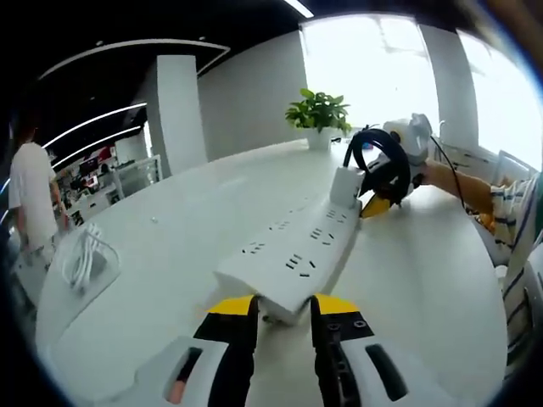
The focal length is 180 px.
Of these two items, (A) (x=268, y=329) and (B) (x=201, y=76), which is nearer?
(A) (x=268, y=329)

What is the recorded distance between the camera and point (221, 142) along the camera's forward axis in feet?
10.561

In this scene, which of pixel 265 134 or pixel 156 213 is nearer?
pixel 156 213

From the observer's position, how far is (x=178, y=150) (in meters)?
2.558

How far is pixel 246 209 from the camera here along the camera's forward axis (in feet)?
1.077

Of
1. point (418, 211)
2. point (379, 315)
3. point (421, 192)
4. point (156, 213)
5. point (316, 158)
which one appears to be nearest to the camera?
point (379, 315)

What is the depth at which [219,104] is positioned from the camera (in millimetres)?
2817

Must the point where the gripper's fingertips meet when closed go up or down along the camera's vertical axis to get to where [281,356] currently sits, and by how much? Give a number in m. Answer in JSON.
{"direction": "down", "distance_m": 0.053}

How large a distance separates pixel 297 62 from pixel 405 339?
2888 millimetres

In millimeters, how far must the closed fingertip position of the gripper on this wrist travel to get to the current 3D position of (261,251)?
32

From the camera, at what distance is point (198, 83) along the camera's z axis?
277.4cm

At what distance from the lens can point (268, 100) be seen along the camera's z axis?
2383 mm

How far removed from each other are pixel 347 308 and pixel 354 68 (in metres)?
2.630

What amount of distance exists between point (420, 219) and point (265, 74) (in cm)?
295.2

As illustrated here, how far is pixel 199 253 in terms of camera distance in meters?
0.220

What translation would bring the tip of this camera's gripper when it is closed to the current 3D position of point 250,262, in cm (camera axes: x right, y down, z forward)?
(-2.0, -1.2, 1.2)

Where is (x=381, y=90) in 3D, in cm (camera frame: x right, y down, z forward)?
(128.0, -155.0, 157.8)

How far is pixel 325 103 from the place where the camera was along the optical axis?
2.661 feet

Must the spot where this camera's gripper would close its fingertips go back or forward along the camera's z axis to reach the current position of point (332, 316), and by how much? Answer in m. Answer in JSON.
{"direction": "back", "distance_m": 0.046}

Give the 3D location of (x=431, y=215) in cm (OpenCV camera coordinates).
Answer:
(26.7, 0.4, 23.1)

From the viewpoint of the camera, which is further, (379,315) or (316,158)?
(316,158)

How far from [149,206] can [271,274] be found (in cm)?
49.3

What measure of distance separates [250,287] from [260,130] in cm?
296.6

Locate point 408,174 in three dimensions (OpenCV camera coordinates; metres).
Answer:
(0.155, -0.047, 0.171)

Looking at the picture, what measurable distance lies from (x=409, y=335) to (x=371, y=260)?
0.320 feet

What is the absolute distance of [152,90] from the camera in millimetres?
1937

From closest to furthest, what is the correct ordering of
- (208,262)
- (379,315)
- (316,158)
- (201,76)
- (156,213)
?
(379,315), (208,262), (156,213), (316,158), (201,76)
